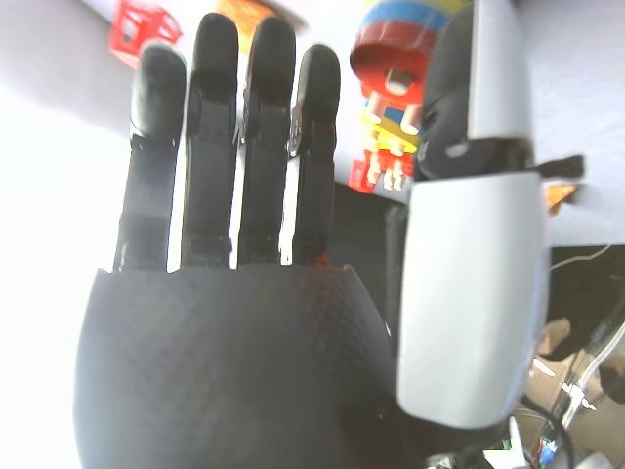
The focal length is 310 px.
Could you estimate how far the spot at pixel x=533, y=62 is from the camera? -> 14.3 centimetres
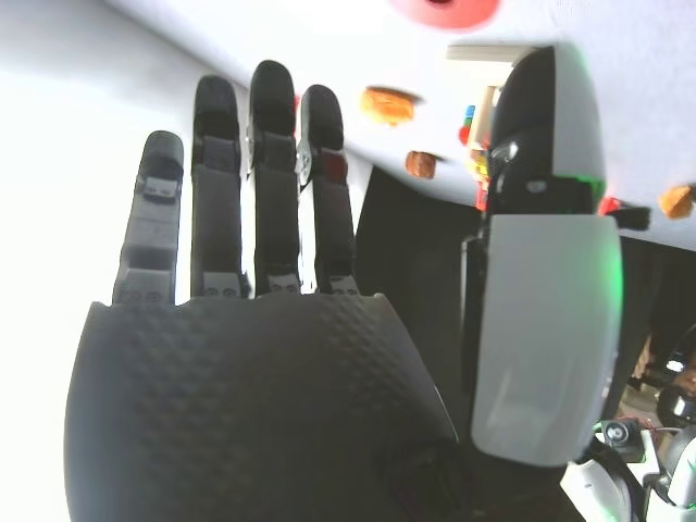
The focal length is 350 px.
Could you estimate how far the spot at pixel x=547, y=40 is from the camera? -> 17.9 centimetres
